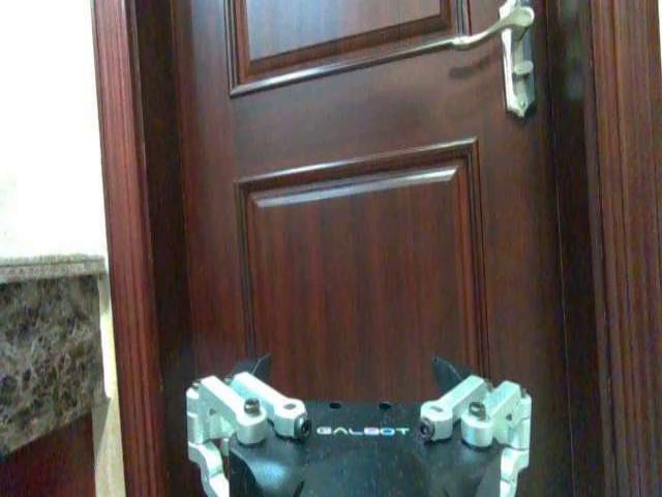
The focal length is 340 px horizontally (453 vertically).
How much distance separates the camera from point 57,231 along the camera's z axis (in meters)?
0.60

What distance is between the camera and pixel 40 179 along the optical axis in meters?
0.61

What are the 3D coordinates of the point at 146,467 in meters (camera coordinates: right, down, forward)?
(-0.326, 0.276, 0.564)

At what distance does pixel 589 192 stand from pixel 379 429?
46.8 cm

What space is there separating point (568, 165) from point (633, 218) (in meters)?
0.10

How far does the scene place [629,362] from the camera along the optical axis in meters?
0.42

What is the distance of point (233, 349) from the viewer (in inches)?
25.79

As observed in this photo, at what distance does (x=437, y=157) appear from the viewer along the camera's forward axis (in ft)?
1.88

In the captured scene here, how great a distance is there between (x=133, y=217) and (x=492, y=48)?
0.64 meters

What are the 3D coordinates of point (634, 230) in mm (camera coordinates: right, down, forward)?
(370, -20, 413)

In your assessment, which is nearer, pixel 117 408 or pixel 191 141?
pixel 117 408

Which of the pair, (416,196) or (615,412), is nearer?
(615,412)

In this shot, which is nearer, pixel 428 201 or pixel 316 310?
pixel 428 201

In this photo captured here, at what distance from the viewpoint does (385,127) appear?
1.932ft

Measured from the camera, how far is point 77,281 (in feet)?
1.78

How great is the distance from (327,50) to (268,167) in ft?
0.64

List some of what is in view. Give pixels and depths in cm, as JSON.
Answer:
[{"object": "dark wooden door", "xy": [361, 289], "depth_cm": 60.2}, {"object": "mottled stone counter", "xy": [47, 343], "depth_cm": 49.7}]

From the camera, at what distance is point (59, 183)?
0.60 m
